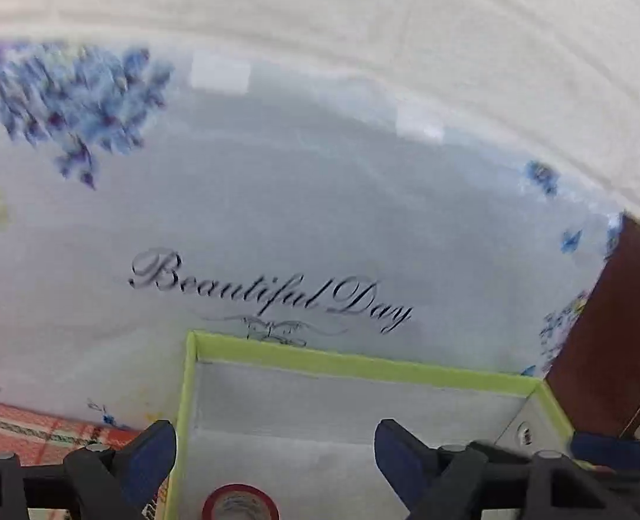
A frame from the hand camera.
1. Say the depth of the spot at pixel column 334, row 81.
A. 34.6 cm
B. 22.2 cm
B. 22.2 cm
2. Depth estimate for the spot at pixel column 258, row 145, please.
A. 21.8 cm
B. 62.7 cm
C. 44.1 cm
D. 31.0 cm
A. 21.8 cm
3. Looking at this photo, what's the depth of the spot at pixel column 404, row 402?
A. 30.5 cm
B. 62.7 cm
A. 30.5 cm
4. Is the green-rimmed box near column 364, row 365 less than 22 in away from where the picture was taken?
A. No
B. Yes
B. Yes
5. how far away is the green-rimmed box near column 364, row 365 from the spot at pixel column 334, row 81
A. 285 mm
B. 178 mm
B. 178 mm
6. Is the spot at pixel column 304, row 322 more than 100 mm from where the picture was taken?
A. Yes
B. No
A. Yes
